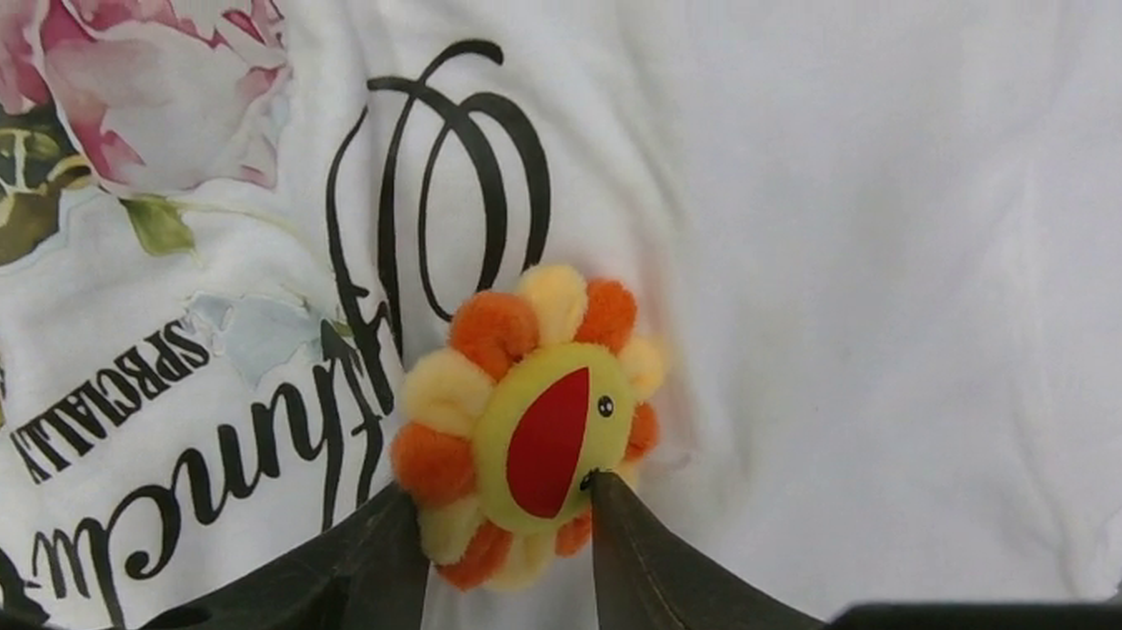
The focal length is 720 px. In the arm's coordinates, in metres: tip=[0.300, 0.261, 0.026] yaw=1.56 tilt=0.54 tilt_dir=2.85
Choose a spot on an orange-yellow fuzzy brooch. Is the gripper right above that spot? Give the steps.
Orange-yellow fuzzy brooch: at (531, 416)
Spot straight below the gripper: (509, 486)
Gap right in the image ≈ 0.003 m
Gap up in the image ≈ 0.020 m
Image right, in the arm's axes = (cos(yaw), sin(yaw)) = (cos(1.56), sin(1.56)) = (0.011, 1.000)
Image up, in the arm's axes = (-sin(yaw), cos(yaw)) = (-1.000, 0.011)
Move = gap right * image right + gap up * image up = 0.003 * (0.011, 1.000) + 0.020 * (-1.000, 0.011) = (-0.020, 0.003) m
Goal = tip + move = (0.300, 0.261) + (-0.020, 0.003) = (0.280, 0.264) m
Distance to move = sqrt((-0.020)^2 + 0.003^2) = 0.02022 m
Lined up (within 0.02 m)? 0.02022 >= 0.02, so no
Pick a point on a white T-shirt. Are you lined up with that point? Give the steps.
White T-shirt: at (893, 191)
Spot straight below the gripper: (509, 486)
Gap right in the image ≈ 0.085 m
Gap up in the image ≈ 0.057 m
Image right, in the arm's axes = (cos(yaw), sin(yaw)) = (cos(1.56), sin(1.56)) = (0.011, 1.000)
Image up, in the arm's axes = (-sin(yaw), cos(yaw)) = (-1.000, 0.011)
Move = gap right * image right + gap up * image up = 0.085 * (0.011, 1.000) + 0.057 * (-1.000, 0.011) = (-0.056, 0.086) m
Goal = tip + move = (0.300, 0.261) + (-0.056, 0.086) = (0.244, 0.347) m
Distance to move = sqrt((-0.056)^2 + 0.086^2) = 0.103 m
Lined up (within 0.02 m)? 0.103 >= 0.02, so no
